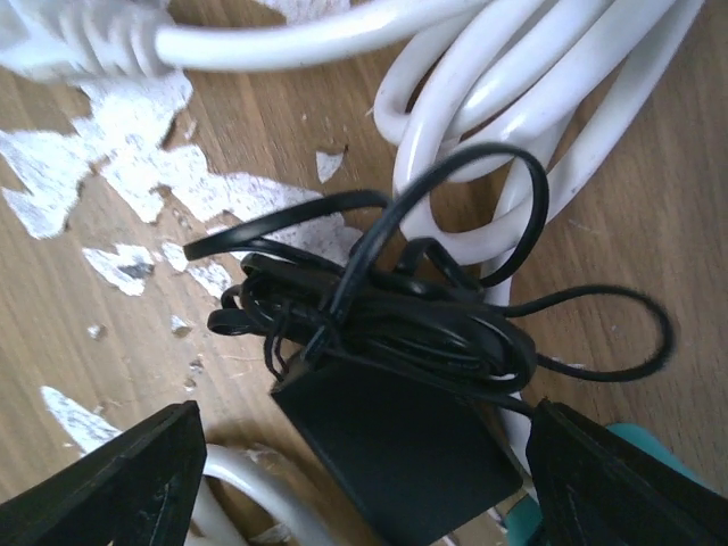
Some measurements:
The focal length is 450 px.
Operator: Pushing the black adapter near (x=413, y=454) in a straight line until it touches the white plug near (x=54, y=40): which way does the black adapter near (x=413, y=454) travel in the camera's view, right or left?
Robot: left
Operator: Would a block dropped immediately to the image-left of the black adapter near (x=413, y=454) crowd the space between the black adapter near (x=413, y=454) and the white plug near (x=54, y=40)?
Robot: yes
